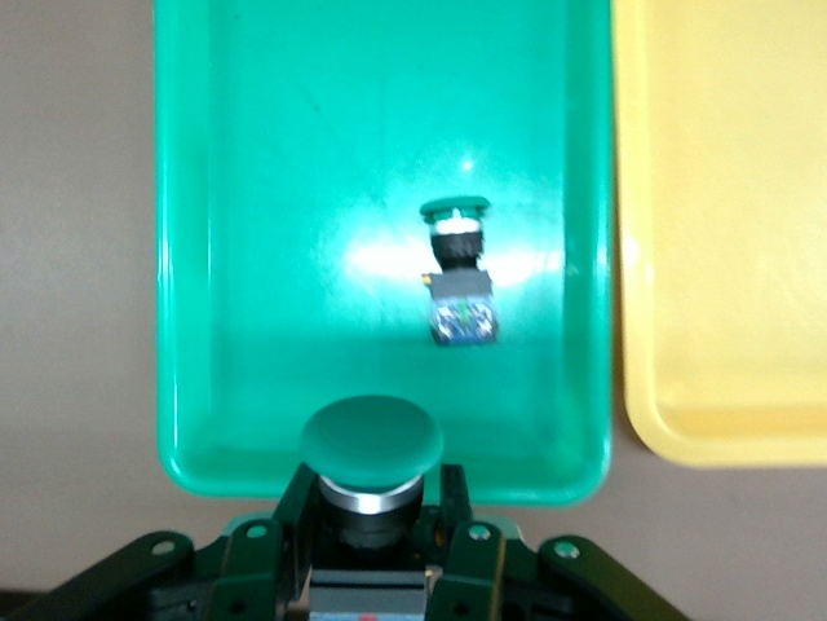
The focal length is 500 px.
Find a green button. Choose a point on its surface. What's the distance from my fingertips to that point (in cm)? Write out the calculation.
Where the fingertips would meet: at (383, 495), depth ≈ 16.4 cm
Green button: at (371, 440), depth ≈ 12.9 cm
Ahead = object depth − fingertip depth = 12.9 − 16.4 = -3.5 cm
Right of the fingertips ≈ -0.1 cm
Down from the fingertips ≈ -2.7 cm
Straight-line distance = √(ahead² + right² + down²) = √((-3.5)² + (-0.1)² + (-2.7)²) = 4.4 cm
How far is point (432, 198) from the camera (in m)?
0.29
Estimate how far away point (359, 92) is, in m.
0.29
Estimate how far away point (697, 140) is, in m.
0.28
